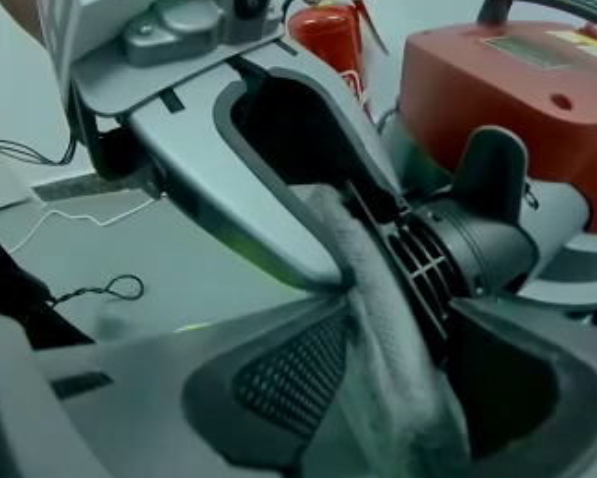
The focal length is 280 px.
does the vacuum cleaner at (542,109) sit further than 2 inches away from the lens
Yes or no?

yes

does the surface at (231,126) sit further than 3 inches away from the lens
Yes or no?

yes

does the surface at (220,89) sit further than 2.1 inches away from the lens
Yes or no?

yes

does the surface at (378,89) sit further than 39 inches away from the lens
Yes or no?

no

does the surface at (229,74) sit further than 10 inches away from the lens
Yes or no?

no

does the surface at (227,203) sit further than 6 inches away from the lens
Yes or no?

no

